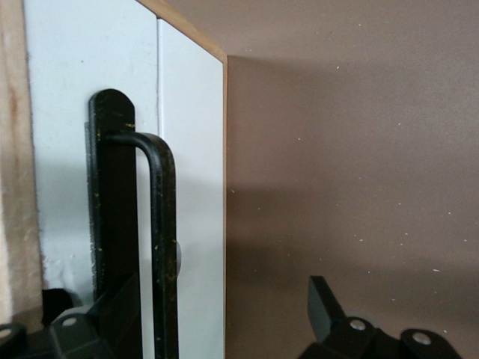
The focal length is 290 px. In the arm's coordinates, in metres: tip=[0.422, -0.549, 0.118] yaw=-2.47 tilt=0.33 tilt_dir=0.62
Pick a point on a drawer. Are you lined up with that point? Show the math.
Drawer: at (68, 134)
Where the gripper would land: (274, 236)
Offset right in the image ≈ -0.048 m
Offset up in the image ≈ 0.087 m
Image right, in the arm's axes = (cos(yaw), sin(yaw)) = (cos(-2.47), sin(-2.47)) = (-0.783, -0.622)
Image up, in the arm's axes = (-sin(yaw), cos(yaw)) = (0.622, -0.783)
Move = offset right * image right + offset up * image up = -0.048 * (-0.783, -0.622) + 0.087 * (0.622, -0.783) = (0.092, -0.038) m
Target = tip + move = (0.422, -0.549) + (0.092, -0.038) = (0.514, -0.587) m
Distance to move = sqrt(0.092^2 + (-0.038)^2) = 0.100 m
Lined up (within 0.02 m)? 0.100 >= 0.02, so no
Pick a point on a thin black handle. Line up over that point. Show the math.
Thin black handle: at (162, 247)
Where the gripper would land: (274, 236)
Offset right in the image ≈ -0.016 m
Offset up in the image ≈ 0.034 m (as if seen from straight overhead; perspective puts the point's pixel below the landing spot)
Image right, in the arm's axes = (cos(yaw), sin(yaw)) = (cos(-2.47), sin(-2.47)) = (-0.783, -0.622)
Image up, in the arm's axes = (-sin(yaw), cos(yaw)) = (0.622, -0.783)
Move = offset right * image right + offset up * image up = -0.016 * (-0.783, -0.622) + 0.034 * (0.622, -0.783) = (0.034, -0.017) m
Target = tip + move = (0.422, -0.549) + (0.034, -0.017) = (0.456, -0.566) m
Distance to move = sqrt(0.034^2 + (-0.017)^2) = 0.038 m
Already lined up (within 0.02 m)? 0.038 >= 0.02, so no
